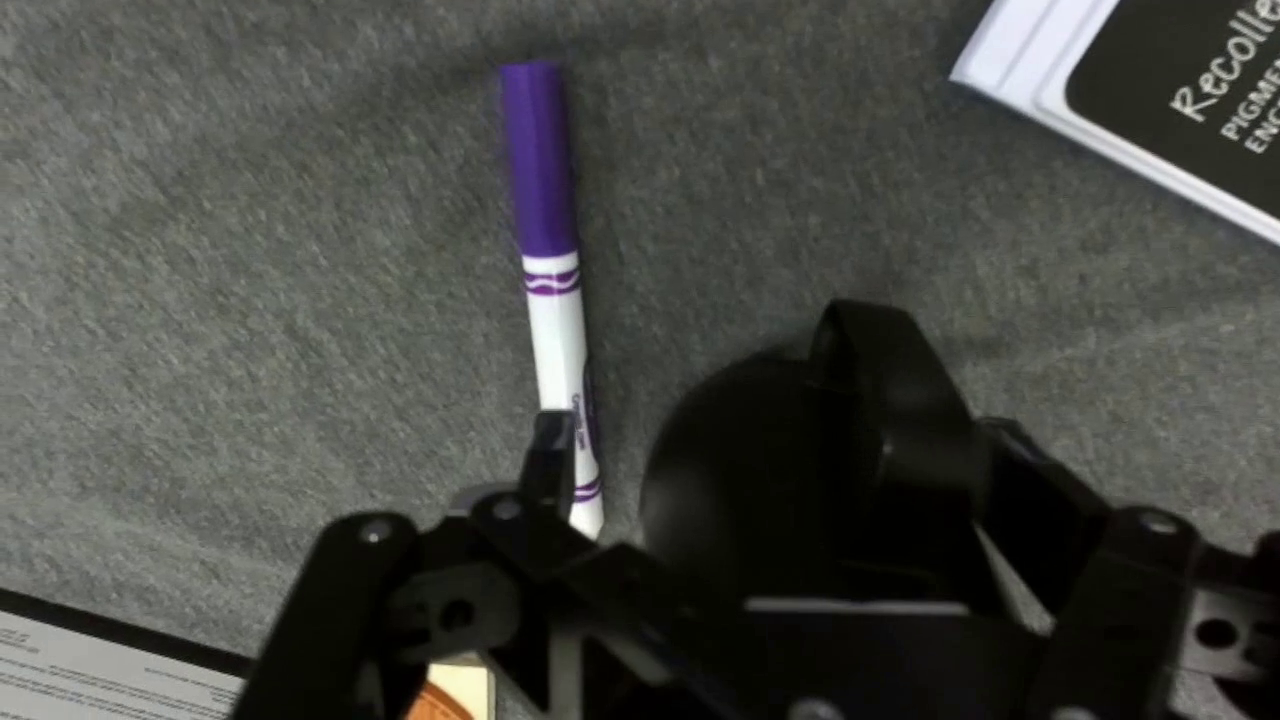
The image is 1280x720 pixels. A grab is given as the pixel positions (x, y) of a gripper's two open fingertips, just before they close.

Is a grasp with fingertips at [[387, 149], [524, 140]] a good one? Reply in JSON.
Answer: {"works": false, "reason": "finger_hits_object"}

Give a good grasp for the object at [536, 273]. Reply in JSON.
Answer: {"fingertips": [[444, 207], [649, 210]]}

